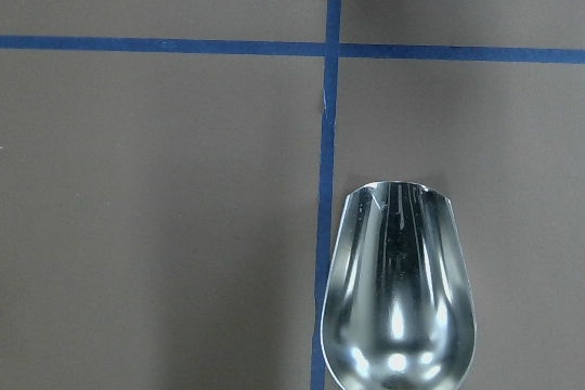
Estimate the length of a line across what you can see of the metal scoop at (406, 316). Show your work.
True size ≈ 10.3 cm
Edge pixels: (321, 316), (473, 316)
Apparent size = 473 − 321 = 152 px
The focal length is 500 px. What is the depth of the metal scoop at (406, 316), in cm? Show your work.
Distance from the camera = focal length × true size ÷ apparent size = 500 × 10.3 ÷ 152 = 33.9 cm
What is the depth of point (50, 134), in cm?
36.9
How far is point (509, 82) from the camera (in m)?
0.36
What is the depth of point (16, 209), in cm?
36.8
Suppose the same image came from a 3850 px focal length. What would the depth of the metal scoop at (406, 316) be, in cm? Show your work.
Distance from the camera = focal length × true size ÷ apparent size = 3850 × 10.3 ÷ 152 = 260.9 cm
